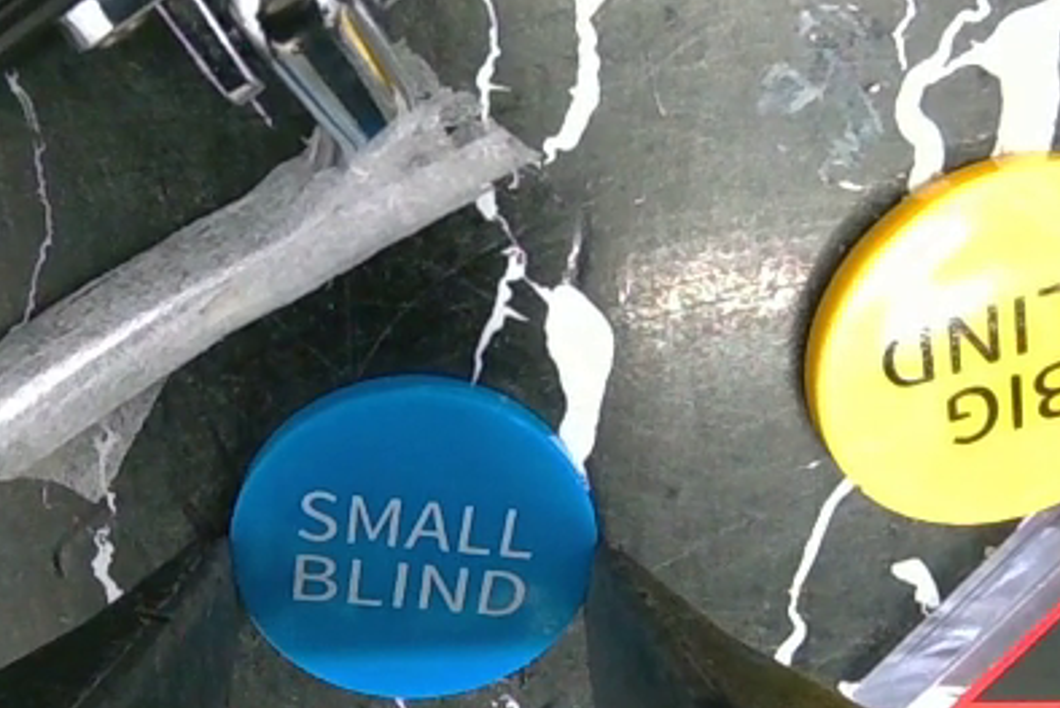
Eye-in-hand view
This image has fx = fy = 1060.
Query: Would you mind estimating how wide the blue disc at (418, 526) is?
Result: Maybe 0.048 m.
